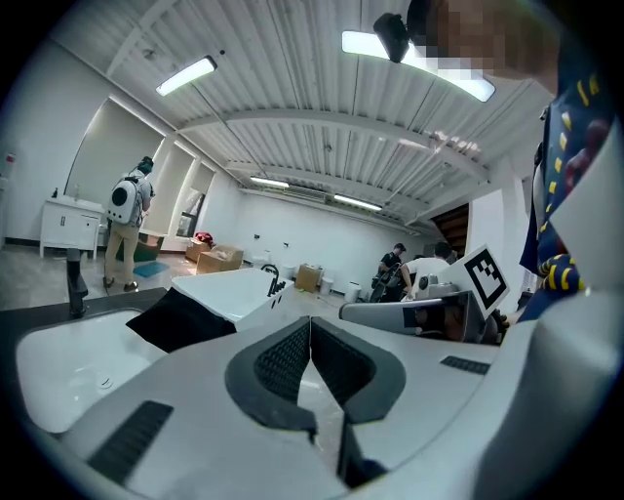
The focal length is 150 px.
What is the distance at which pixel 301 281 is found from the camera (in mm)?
4149

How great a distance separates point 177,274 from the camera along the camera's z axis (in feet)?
7.22

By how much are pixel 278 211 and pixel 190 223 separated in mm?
2845

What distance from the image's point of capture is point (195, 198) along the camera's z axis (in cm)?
359.8

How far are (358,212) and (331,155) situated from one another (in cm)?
245.5

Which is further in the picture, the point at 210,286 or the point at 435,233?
the point at 435,233

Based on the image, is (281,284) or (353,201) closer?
(281,284)

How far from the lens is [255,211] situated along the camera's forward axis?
506.3cm

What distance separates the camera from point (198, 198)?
145.33 inches

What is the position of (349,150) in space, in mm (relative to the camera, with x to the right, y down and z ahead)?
(703, -1676, 2270)

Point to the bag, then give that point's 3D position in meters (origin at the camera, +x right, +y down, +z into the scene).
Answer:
(180, 319), at (-0.397, 0.228, 0.340)

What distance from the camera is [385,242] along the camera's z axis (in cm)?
448.2

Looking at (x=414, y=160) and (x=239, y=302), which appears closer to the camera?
(x=239, y=302)

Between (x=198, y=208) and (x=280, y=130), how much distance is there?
11.251 feet

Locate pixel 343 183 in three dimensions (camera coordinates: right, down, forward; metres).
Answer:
(0.803, -1.486, 3.248)

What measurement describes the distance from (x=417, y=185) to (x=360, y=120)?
1.88 m

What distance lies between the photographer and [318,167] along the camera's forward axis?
311.0 cm

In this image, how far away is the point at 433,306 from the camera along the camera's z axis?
0.11 m
